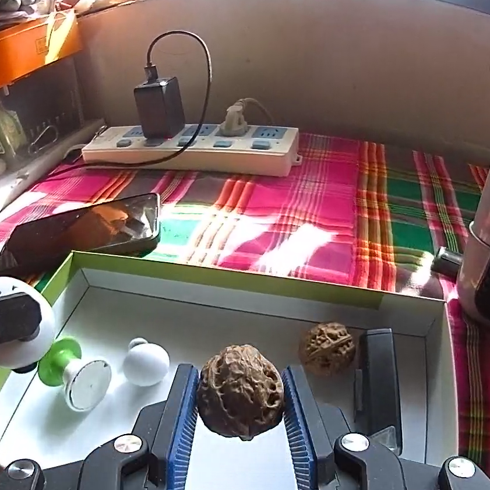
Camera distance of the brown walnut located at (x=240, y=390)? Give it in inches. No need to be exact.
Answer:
About 4 inches
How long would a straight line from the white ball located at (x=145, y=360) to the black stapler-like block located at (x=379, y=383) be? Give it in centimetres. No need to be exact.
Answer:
About 12 centimetres
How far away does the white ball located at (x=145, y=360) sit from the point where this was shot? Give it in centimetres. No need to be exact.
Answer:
About 18 centimetres
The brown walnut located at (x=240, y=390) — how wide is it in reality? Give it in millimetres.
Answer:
About 28 millimetres
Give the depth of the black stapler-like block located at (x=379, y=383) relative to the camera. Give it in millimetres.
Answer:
About 156 millimetres
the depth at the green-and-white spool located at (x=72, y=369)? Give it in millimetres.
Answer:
About 173 millimetres
